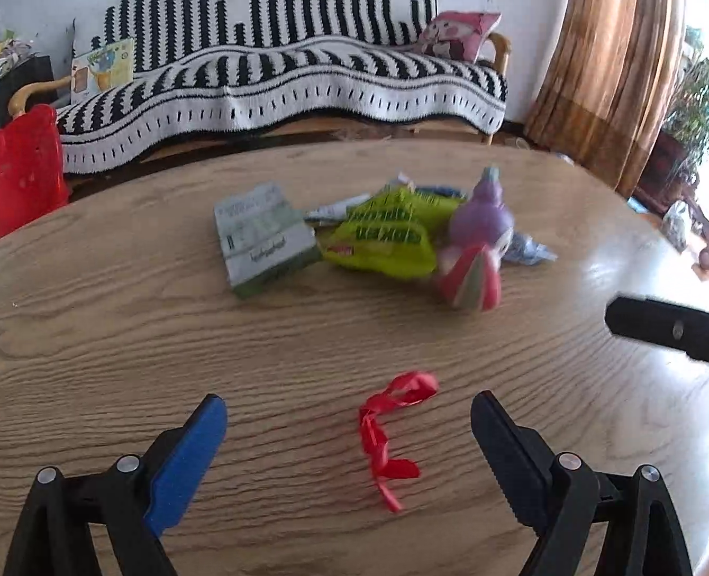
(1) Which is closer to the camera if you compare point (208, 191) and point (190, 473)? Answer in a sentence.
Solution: Weighing point (208, 191) against point (190, 473) for camera distance, the nearer is point (190, 473).
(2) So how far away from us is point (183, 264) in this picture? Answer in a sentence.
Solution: The depth at point (183, 264) is 0.210 m.
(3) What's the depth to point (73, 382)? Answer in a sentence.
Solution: The estimated depth of point (73, 382) from the camera is 0.138 m.
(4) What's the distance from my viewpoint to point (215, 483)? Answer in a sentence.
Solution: The depth of point (215, 483) is 0.118 m.
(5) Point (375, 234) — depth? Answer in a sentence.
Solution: In camera coordinates, point (375, 234) has a depth of 0.185 m.
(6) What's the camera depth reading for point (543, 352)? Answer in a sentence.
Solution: Seen from the camera, point (543, 352) lies at a depth of 0.180 m.
